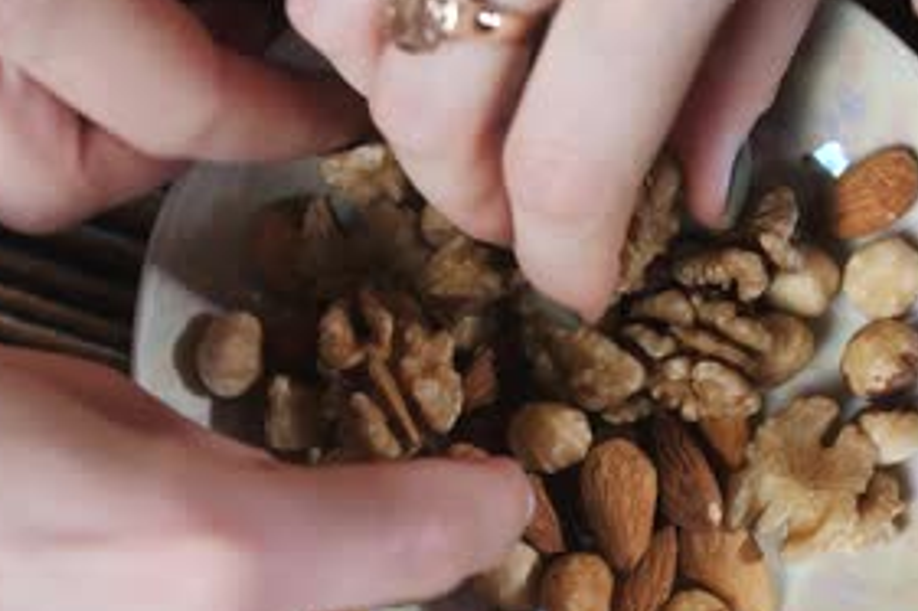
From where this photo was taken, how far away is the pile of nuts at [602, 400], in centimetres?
48.7 cm
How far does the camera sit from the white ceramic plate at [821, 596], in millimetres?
487 mm
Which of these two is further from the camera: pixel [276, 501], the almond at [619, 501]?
the almond at [619, 501]
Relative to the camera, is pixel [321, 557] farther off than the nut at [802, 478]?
no
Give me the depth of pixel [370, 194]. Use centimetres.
50.0 cm
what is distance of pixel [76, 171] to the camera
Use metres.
0.476 m
